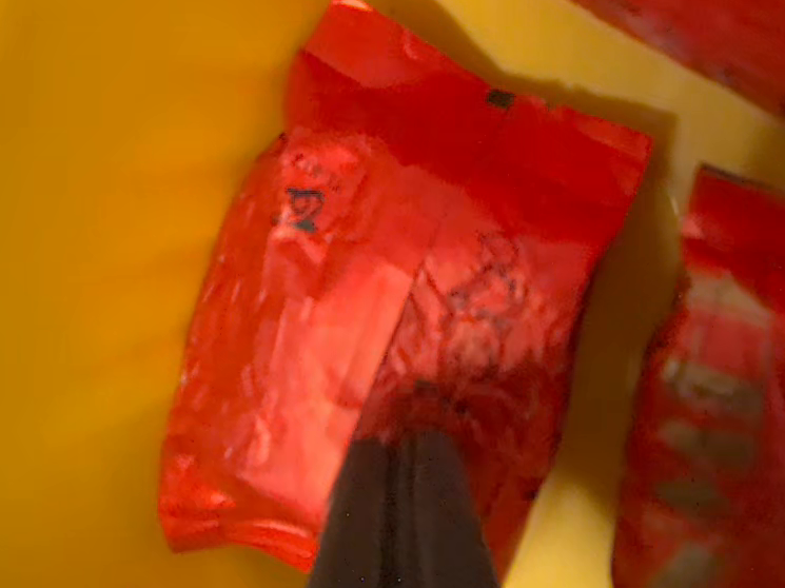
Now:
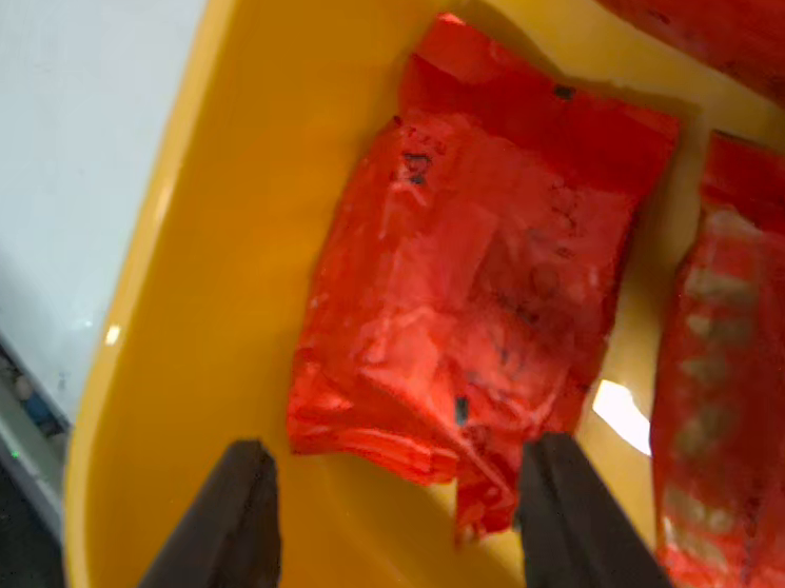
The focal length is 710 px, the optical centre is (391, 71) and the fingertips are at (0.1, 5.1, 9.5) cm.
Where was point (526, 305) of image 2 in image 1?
[451, 392]
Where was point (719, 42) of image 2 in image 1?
[710, 43]
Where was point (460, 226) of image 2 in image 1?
[363, 288]
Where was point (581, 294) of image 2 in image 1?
[523, 379]
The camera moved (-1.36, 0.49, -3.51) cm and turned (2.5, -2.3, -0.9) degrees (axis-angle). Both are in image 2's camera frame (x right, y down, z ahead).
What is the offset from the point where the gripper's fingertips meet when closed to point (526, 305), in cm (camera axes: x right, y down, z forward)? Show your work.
Same point in image 1: (451, 392)
Lens distortion: small
With the camera's turn undone = (451, 392) rotated by (-2.5, 2.3, 0.9) degrees = (476, 433)
Shift in y = 433 − 305 = 128 px
Pixels from centre = 433 − 71 = 362 px
Depth = (focal length × move down − pixels from centre × move ahead) / shift = (710 × 0.49 − 362 × (-3.51)) / 128 = (347.9 − (-1270.62)) / 128 = 1618.52 / 128 = 12.6 cm
Right of the camera ≈ 2.4 cm
Down from the camera ≈ 3.9 cm
From the fingertips = (right, down, depth) − fingertips = (2.4, 3.9, 12.6) − (0.1, 5.1, 9.5) = (2.3, -1.2, 3.1) cm
Between the fingers? no
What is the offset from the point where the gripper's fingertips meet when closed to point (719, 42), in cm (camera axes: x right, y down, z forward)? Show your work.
Same point in image 1: (710, 43)
Lens distortion: small
With the camera's turn undone = (710, 43) rotated by (-2.5, 2.3, 0.9) degrees = (745, 79)
Shift in y = 79 − 42 = 37 px
Pixels from centre = 79 − 71 = 8 px
Depth = (focal length × move down − pixels from centre × move ahead) / shift = (710 × 0.49 − 8 × (-3.51)) / 37 = (347.9 − (-28.08)) / 37 = 375.98 / 37 = 10.2 cm
Right of the camera = (x − centre x) × depth / focal length = (719 − 391) × 10.2 / 710 = 4.7 cm
Down from the camera = (y − centre y) × depth / focal length = (42 − 71) × 10.2 / 710 = -0.4 cm
From the fingertips = (right, down, depth) − fingertips = (4.7, -0.4, 10.2) − (0.1, 5.1, 9.5) = (4.6, -5.5, 0.7) cm
Between the fingers? no
